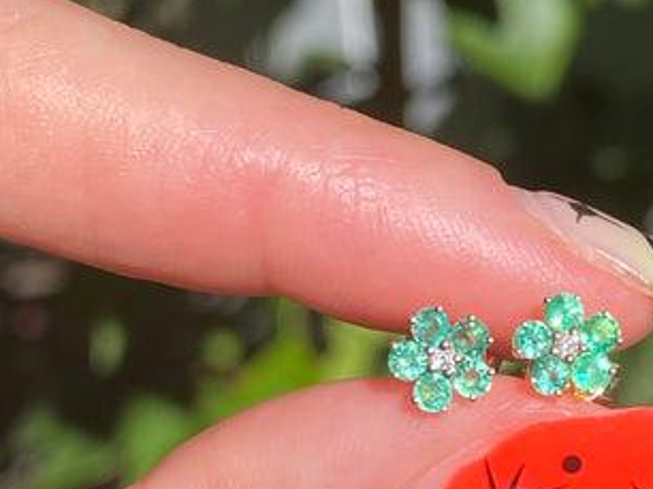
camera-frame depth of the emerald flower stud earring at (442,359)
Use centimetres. The depth is 14.9 centimetres.
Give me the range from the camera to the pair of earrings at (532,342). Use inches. Roughly 5.9 inches.
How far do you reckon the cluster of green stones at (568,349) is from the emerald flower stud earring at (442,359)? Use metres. Straight line: 0.009 metres.
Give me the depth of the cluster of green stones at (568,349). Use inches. About 5.9 inches from the camera.
